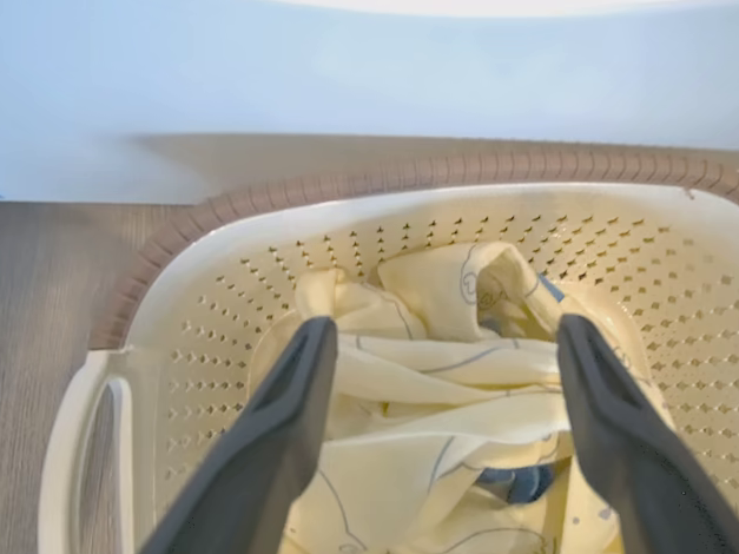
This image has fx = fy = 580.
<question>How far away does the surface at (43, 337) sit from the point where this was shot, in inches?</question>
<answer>15.3</answer>
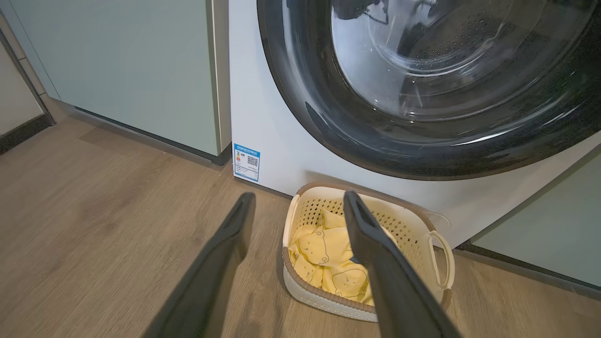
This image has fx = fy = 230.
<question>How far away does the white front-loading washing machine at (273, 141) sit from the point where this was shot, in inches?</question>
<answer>19.9</answer>
